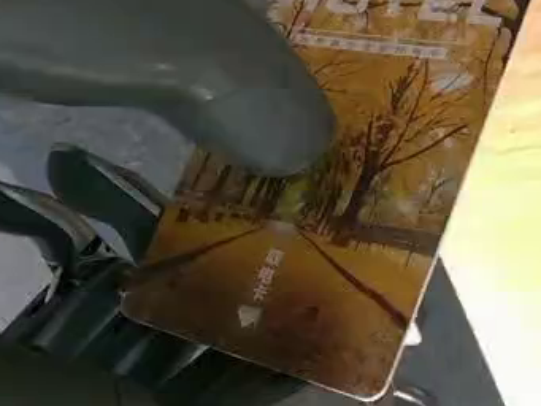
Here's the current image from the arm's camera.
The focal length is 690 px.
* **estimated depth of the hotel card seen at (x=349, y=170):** 4.7 inches.
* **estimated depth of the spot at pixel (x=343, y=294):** 4.4 inches.
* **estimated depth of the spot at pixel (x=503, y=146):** 7.3 inches.
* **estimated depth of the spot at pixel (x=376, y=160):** 4.7 inches.
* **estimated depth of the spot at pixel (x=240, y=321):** 4.6 inches.
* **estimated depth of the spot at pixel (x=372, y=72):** 4.9 inches.
